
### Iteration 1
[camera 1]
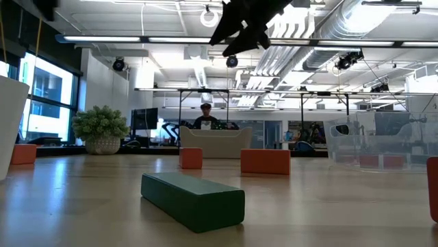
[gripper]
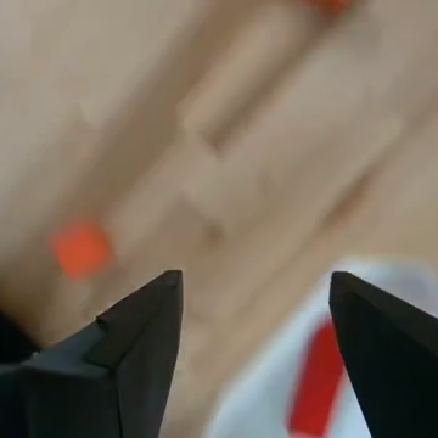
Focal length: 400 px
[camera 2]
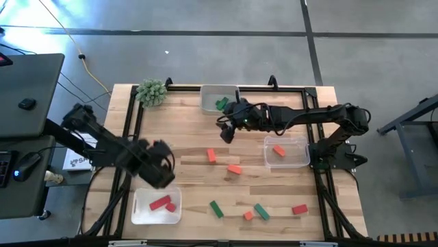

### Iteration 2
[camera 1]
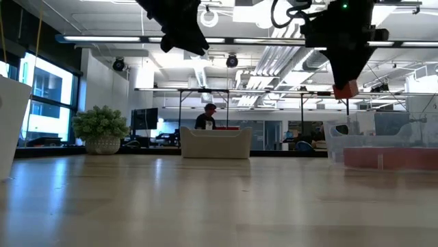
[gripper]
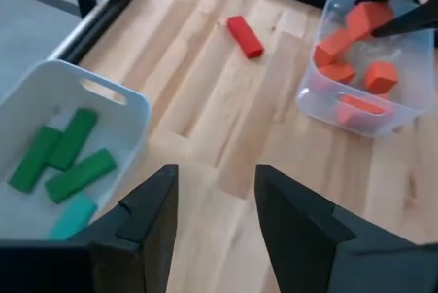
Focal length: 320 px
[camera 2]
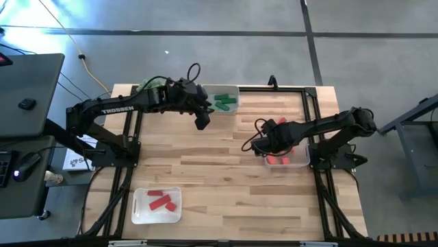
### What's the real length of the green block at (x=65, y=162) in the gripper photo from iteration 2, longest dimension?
About 0.080 m.

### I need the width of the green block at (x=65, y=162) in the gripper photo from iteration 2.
Close to 0.027 m.

